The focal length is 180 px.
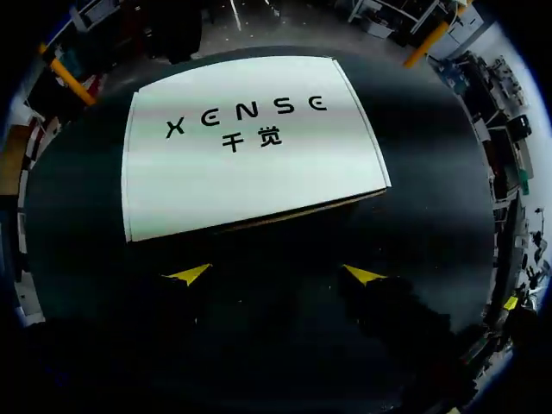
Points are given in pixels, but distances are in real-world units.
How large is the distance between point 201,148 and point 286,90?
0.232 feet

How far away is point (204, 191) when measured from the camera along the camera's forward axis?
0.095 metres

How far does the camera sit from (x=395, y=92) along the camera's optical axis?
19.4 cm

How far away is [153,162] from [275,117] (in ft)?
0.273

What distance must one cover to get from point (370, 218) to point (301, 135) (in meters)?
0.107

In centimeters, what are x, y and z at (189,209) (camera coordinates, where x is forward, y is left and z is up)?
(9.4, 4.9, -0.4)

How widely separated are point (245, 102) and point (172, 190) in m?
0.072

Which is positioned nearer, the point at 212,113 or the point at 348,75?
the point at 212,113

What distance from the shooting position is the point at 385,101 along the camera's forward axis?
186 mm

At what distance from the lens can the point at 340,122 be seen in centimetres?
11.2

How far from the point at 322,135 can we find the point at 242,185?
5.9 centimetres

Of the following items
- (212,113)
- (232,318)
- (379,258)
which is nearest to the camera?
(212,113)

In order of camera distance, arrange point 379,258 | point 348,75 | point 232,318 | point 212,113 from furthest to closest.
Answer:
point 348,75 > point 379,258 > point 232,318 > point 212,113

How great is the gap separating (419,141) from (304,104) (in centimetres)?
19.4

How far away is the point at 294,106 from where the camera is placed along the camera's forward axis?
0.109 meters

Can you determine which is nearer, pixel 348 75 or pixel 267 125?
pixel 267 125

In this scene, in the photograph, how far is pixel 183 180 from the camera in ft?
0.311

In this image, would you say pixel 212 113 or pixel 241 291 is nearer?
pixel 212 113

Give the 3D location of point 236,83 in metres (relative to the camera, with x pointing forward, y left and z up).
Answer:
(0.108, 0.029, 0.085)

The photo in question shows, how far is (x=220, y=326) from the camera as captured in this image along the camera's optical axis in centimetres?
12.9

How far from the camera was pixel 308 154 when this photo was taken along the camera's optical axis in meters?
0.106

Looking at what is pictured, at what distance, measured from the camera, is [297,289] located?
0.467 feet

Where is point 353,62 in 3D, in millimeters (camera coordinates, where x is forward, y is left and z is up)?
(192, -112, 207)
